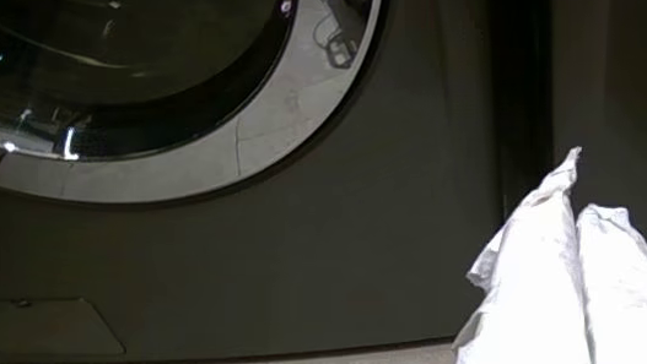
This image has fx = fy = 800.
<question>What's the camera depth reading for pixel [481, 162]?
a: 168 cm b: 80 cm</question>
<answer>b</answer>
<question>What's the camera depth reading for pixel [646, 26]?
a: 32 cm b: 241 cm c: 124 cm d: 63 cm</question>
<answer>d</answer>
<question>What's the camera depth reading for pixel [282, 115]?
a: 18 cm b: 36 cm c: 75 cm</question>
<answer>c</answer>
<question>What's the camera depth reading for pixel [357, 71]?
a: 37 cm b: 71 cm</question>
<answer>b</answer>
<question>What's the camera depth reading for pixel [424, 311]?
a: 23 cm b: 47 cm c: 11 cm d: 95 cm</question>
<answer>d</answer>
<question>What's the camera depth reading for pixel [435, 6]?
a: 289 cm b: 139 cm c: 67 cm d: 33 cm</question>
<answer>c</answer>
<question>Q: distance between pixel [435, 6] and pixel [646, 26]?
a: 61 cm b: 33 cm c: 18 cm d: 9 cm</question>
<answer>c</answer>
<question>Camera distance of pixel [273, 76]?
a: 50 cm b: 72 cm</question>
<answer>b</answer>
